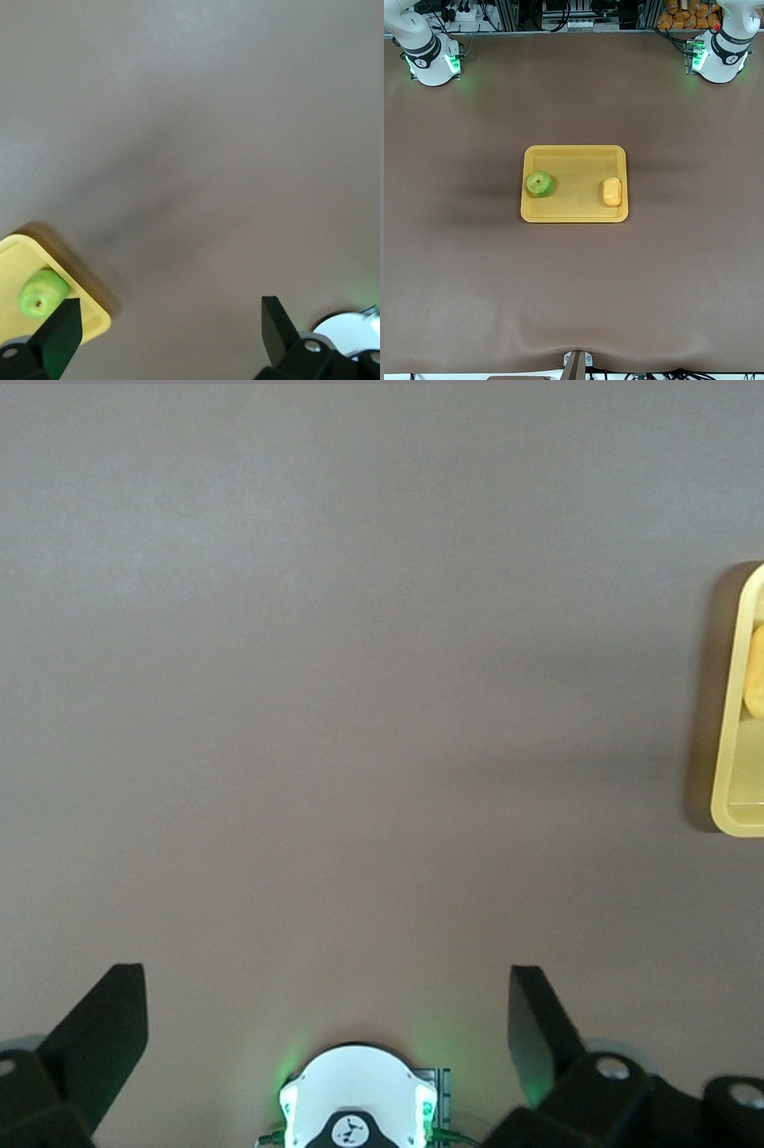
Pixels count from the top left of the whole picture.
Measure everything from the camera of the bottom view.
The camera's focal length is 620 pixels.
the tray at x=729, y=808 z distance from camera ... 61 cm.
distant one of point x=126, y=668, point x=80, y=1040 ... Point x=126, y=668.
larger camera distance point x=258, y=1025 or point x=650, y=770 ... Point x=258, y=1025.
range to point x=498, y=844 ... 63 cm.
